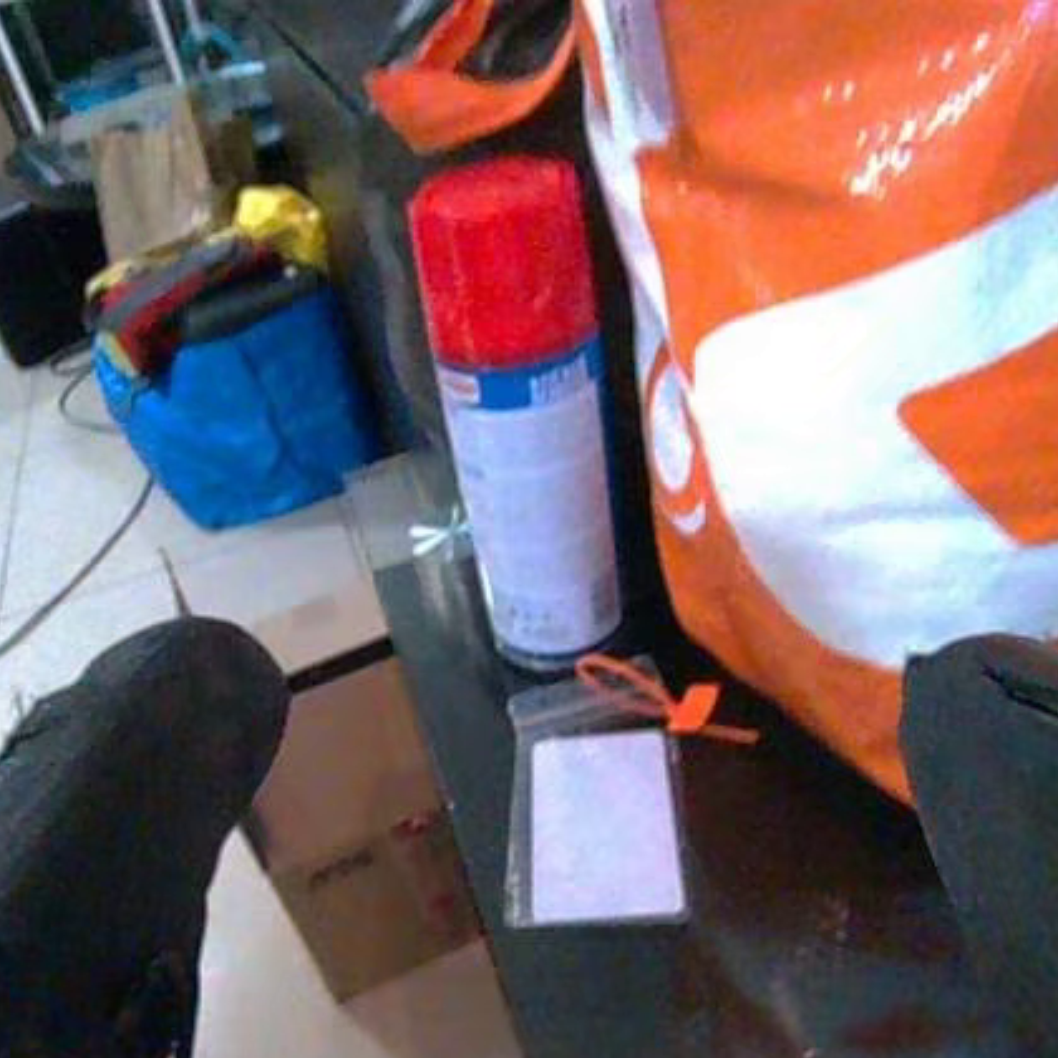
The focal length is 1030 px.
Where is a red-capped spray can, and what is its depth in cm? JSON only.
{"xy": [497, 225], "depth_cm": 31.8}
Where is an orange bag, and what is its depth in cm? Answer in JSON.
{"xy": [961, 253], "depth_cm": 22.5}
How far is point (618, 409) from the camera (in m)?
0.383
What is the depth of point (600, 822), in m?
0.373
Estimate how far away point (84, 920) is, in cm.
6.6
